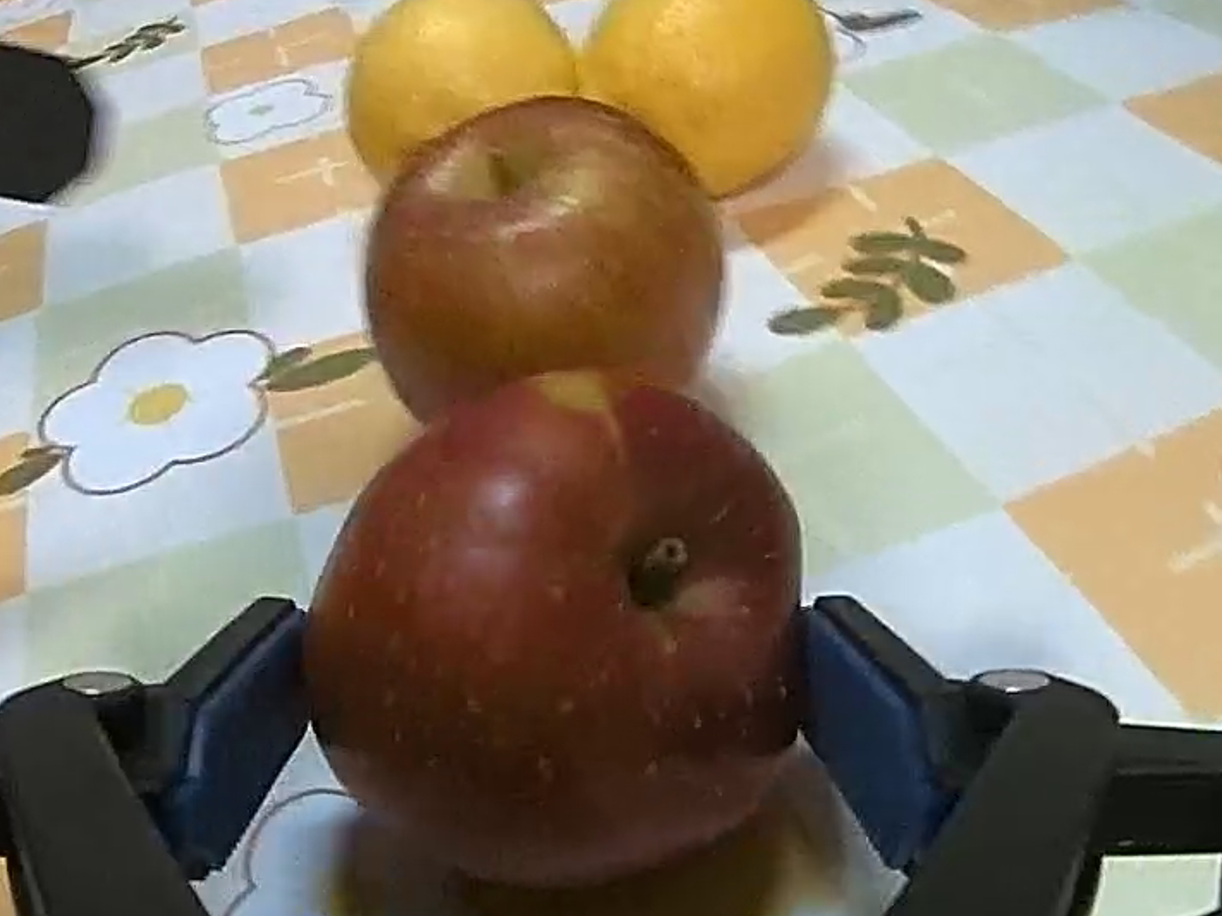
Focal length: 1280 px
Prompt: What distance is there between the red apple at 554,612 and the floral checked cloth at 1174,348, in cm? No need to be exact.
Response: ~16cm

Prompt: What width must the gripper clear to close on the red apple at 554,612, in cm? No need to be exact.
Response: ~5cm

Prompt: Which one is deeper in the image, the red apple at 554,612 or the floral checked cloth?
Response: the floral checked cloth

